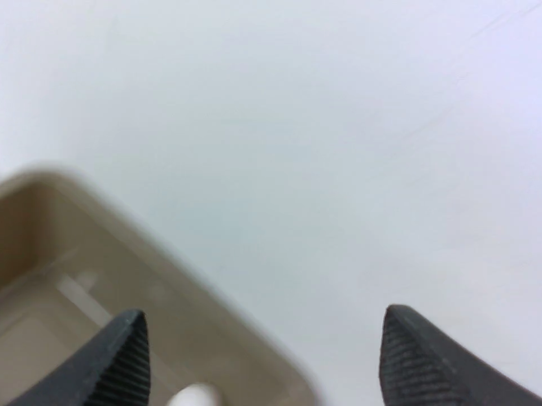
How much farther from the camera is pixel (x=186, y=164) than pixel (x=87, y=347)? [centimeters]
Pixel (x=186, y=164) is farther by 24.1 centimetres.
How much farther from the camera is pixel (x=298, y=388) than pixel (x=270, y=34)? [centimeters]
Pixel (x=298, y=388) is farther by 10.7 centimetres.
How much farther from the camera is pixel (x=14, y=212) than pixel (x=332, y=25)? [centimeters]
Pixel (x=14, y=212) is farther by 15.3 centimetres.
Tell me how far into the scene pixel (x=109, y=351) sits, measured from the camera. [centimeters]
Close to 9.3 centimetres.
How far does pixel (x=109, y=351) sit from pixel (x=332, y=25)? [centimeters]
Roughly 18.1 centimetres in a straight line.
